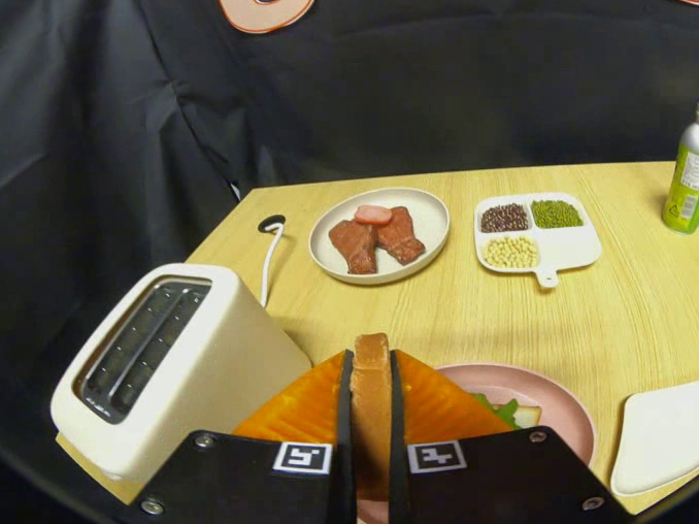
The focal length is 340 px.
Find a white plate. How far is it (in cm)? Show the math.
Pixel: (429, 211)
Edge pixels: (310, 236), (446, 236)
Size in pixels = 446 - 310 = 136 px
True size ~ 19.2 cm
Distance = focal length * true size / size in pixels = 340 * 19.2 / 136 = 48.0 cm
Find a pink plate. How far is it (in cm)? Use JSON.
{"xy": [507, 382], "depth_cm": 22.4}
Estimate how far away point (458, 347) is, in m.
0.295
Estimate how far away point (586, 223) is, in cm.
37.7
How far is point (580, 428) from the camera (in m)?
0.165
